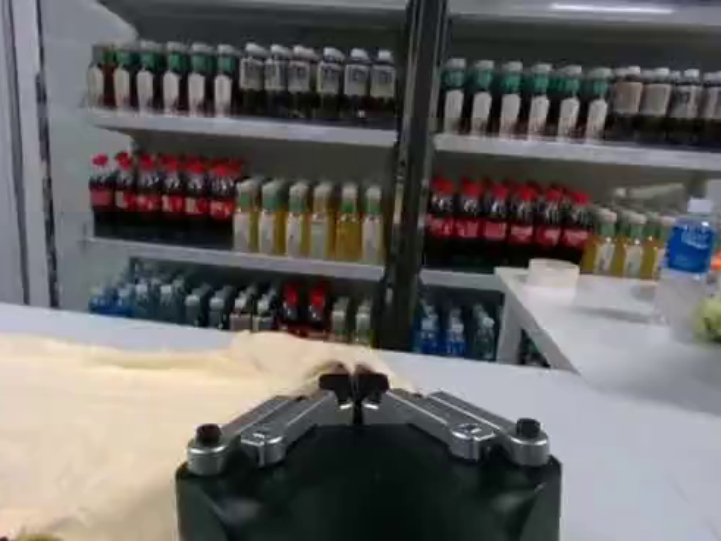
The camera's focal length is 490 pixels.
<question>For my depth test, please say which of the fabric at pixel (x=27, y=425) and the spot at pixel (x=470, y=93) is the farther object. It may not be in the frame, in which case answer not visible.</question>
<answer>the spot at pixel (x=470, y=93)</answer>
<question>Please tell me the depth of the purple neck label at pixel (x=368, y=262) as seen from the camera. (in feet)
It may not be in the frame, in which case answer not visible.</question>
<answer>not visible</answer>
